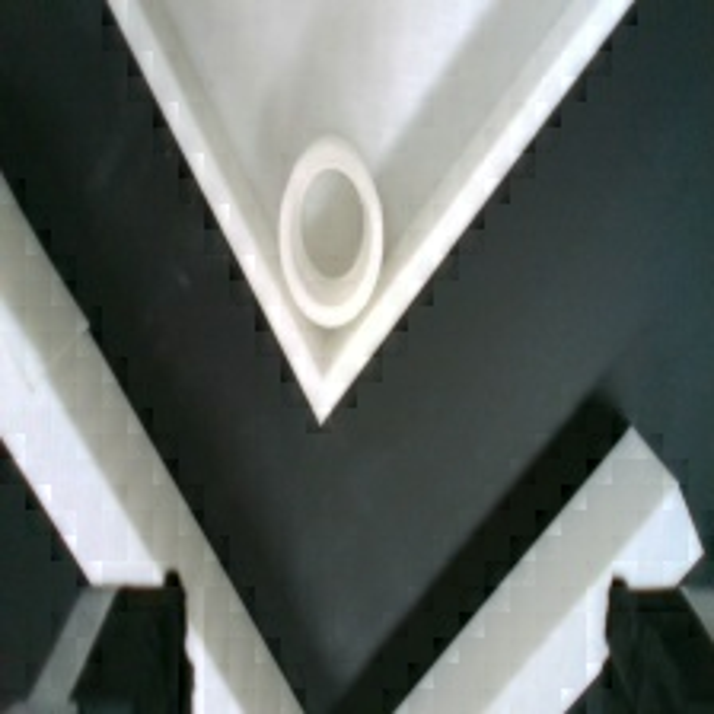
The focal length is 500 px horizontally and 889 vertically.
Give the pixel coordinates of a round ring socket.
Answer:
[329, 231]

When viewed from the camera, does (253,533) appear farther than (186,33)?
Yes

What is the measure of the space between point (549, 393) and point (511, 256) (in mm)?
36

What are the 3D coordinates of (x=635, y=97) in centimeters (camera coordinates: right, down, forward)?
(10.0, -5.2, 18.4)

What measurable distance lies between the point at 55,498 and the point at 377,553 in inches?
4.70

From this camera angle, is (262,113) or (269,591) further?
(269,591)

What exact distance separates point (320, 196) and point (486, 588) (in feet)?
0.380

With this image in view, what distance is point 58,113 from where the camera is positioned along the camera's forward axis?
177 millimetres

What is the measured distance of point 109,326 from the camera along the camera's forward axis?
190 millimetres

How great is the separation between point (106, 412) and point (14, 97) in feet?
0.227

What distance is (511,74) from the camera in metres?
0.181

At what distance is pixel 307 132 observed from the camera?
18.1cm

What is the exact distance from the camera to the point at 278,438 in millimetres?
200

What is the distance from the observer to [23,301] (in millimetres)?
171

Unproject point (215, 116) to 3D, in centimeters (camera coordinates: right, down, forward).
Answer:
(-5.1, -4.6, 17.6)

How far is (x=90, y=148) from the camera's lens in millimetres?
179

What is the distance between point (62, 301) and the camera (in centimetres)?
18.4

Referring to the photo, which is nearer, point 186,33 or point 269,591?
point 186,33
